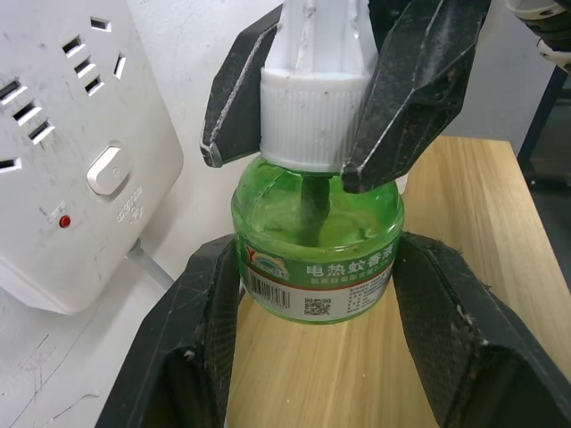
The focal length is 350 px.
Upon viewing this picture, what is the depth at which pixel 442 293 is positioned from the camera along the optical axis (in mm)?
66

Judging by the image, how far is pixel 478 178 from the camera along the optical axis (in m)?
0.46

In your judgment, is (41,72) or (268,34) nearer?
(268,34)

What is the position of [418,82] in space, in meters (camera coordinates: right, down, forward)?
(0.024, -0.022, 0.061)

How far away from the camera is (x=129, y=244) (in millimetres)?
145

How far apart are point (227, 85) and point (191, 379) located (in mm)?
56

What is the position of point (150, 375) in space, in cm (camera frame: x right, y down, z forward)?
(-2.1, 2.6, 5.5)

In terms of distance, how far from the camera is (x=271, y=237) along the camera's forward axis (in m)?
0.08

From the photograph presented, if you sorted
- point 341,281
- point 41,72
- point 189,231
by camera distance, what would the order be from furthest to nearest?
1. point 189,231
2. point 41,72
3. point 341,281

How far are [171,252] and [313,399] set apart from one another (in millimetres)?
163

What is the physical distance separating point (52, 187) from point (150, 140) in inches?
1.89

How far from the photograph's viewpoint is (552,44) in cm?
19.2

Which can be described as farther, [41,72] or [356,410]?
[356,410]

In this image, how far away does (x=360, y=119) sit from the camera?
0.203 feet

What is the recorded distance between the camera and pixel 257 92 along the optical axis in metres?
0.07

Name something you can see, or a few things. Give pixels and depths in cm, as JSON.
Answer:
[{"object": "green liquid bottle", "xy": [314, 245], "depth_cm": 7.3}]

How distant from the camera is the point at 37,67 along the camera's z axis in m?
0.10

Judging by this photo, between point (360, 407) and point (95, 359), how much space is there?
197 mm
